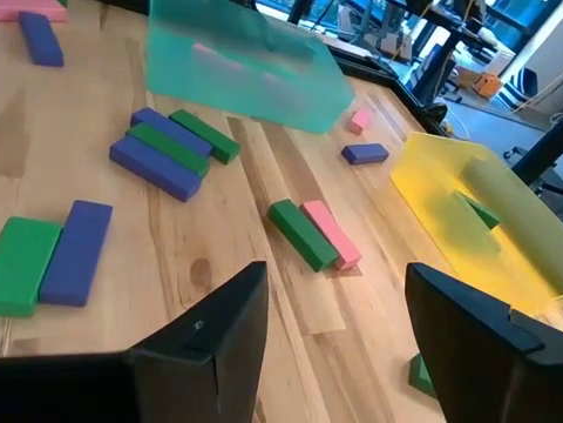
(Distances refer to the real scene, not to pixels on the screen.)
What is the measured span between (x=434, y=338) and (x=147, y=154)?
0.988 ft

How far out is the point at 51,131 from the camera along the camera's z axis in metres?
0.332

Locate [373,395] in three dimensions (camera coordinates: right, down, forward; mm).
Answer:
(67, 134, 272)

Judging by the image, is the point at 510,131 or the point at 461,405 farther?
the point at 510,131

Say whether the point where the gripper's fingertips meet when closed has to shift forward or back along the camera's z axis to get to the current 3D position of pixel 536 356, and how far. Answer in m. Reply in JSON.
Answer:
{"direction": "back", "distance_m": 0.052}

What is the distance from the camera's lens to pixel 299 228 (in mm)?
345

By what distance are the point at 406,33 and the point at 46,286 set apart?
3.956m

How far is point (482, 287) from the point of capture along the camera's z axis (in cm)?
39.0

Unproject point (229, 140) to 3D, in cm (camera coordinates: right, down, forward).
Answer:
(-5.3, -7.3, 39.8)

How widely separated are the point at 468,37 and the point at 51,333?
3.252 metres

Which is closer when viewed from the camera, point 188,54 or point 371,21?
point 188,54

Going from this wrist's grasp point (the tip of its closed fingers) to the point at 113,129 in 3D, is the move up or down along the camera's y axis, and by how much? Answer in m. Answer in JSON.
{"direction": "up", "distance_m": 0.094}

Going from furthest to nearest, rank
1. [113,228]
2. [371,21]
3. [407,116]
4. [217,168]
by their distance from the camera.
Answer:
[371,21] → [407,116] → [217,168] → [113,228]

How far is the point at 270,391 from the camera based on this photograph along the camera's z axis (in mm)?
246

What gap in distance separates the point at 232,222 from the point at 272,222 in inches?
1.52

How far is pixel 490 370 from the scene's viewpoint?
0.214 feet

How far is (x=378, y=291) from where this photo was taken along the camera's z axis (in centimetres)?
34.9

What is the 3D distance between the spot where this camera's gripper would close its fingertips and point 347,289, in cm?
23.7

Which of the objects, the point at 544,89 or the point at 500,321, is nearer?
the point at 500,321

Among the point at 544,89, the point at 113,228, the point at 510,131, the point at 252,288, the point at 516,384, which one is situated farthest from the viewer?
the point at 544,89

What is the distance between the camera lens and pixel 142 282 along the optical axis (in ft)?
0.875

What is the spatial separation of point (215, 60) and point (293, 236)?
21.7 centimetres

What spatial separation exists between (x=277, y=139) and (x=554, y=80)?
5.572 metres

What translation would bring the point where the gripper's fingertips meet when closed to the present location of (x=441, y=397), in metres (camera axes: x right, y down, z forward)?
(0.018, 0.024, -0.024)

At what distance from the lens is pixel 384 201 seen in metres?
0.463

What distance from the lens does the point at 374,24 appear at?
3.398m

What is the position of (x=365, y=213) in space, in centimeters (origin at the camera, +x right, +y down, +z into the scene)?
(9.7, 0.2, 43.2)
